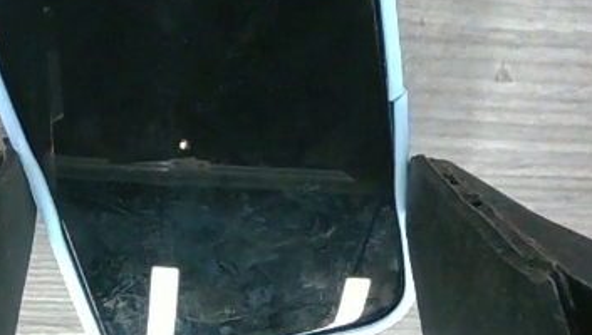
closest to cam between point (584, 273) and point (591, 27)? point (584, 273)
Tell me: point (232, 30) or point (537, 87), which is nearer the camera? point (232, 30)
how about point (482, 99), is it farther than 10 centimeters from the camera Yes
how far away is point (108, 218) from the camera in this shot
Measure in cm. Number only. 14.4
